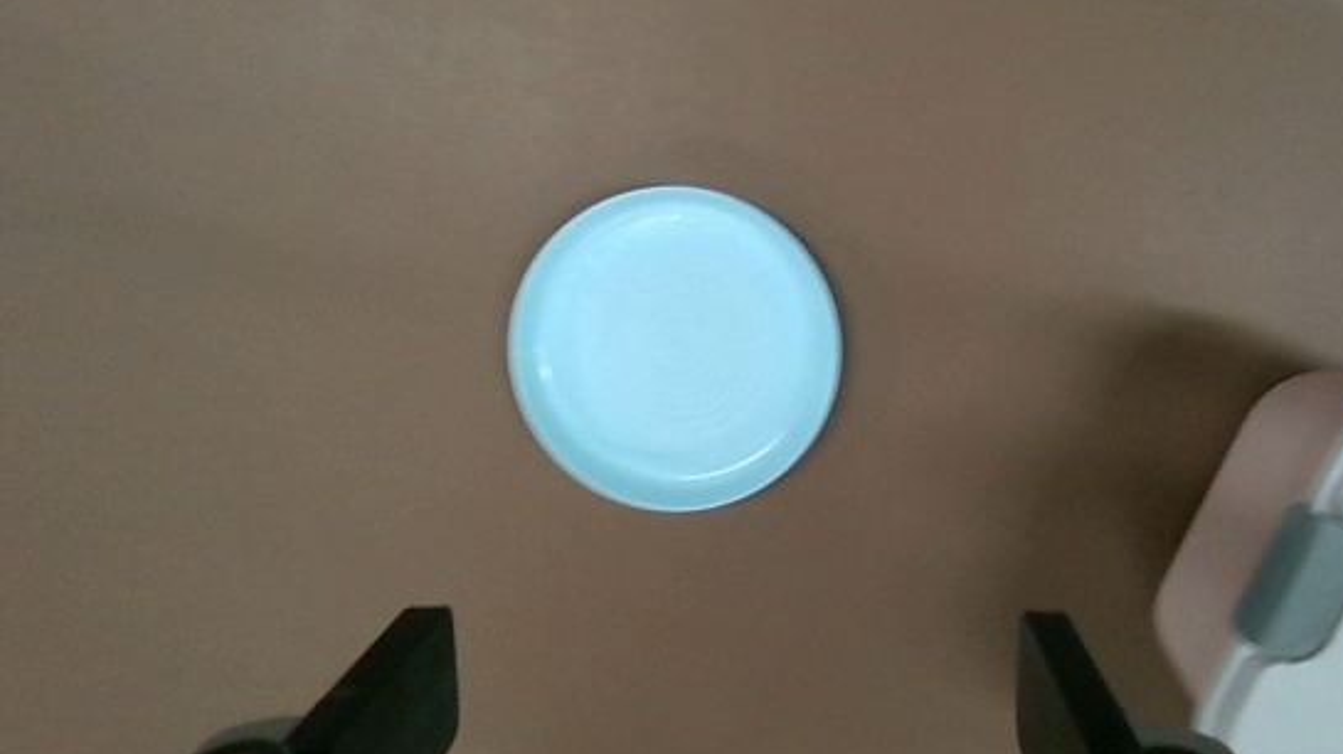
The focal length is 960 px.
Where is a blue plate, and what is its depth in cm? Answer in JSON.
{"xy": [676, 341], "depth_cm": 55.3}
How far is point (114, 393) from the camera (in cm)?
57.0
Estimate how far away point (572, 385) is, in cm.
55.7
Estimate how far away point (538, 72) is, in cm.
54.3
